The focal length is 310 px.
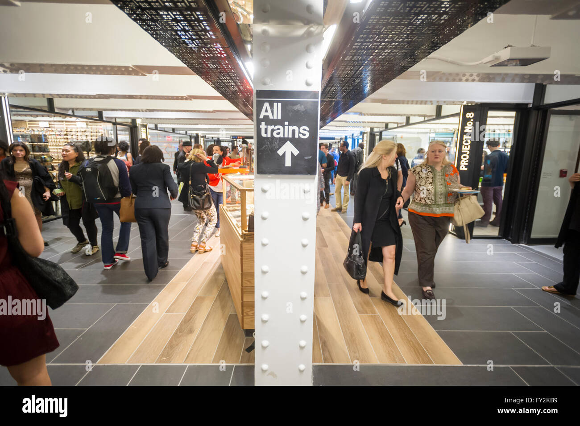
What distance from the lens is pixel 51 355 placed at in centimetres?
248

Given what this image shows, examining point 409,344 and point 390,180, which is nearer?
point 409,344

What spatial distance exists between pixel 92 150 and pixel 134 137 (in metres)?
2.42

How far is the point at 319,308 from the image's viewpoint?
129 inches

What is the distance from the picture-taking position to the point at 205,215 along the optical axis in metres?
5.25

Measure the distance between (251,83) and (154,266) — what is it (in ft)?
8.43

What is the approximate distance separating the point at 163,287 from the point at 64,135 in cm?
663

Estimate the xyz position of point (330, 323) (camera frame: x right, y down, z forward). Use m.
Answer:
(0.40, 1.08, 2.99)

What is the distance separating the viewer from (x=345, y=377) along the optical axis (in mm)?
2252

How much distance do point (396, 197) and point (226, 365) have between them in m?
2.32

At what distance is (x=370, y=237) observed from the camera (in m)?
3.28

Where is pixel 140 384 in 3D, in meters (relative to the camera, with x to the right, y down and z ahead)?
(-1.06, 1.22, 2.16)

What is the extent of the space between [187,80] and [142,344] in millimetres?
4629

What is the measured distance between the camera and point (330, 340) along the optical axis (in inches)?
106

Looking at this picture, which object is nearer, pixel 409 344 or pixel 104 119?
pixel 409 344

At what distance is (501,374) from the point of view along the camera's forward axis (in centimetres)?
233

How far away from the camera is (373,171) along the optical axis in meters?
3.18

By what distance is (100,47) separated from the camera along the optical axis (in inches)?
145

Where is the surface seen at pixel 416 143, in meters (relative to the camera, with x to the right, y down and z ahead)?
(4.20, -2.29, 10.10)

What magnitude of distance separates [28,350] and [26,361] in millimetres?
83

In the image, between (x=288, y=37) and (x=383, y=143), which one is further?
(x=383, y=143)
